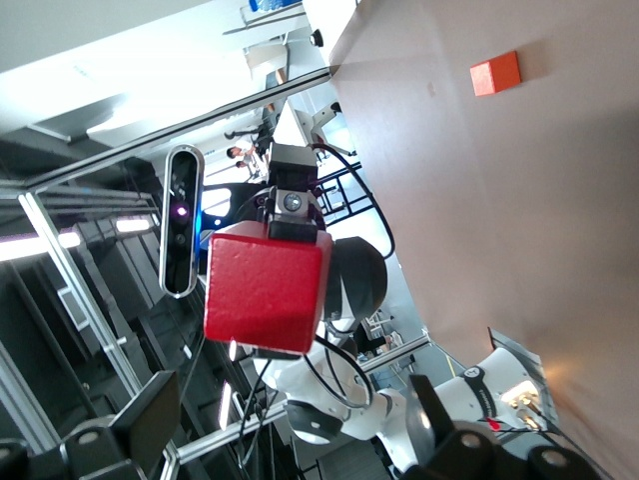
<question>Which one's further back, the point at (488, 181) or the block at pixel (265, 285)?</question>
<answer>the point at (488, 181)</answer>
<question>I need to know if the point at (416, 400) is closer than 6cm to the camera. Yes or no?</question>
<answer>no</answer>
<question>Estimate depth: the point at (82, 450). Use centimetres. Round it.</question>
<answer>10cm</answer>
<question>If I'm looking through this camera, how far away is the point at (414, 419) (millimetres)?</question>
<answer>135mm</answer>
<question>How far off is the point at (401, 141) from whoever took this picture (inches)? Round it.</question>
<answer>44in</answer>
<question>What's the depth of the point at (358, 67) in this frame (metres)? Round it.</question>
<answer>1.20m</answer>
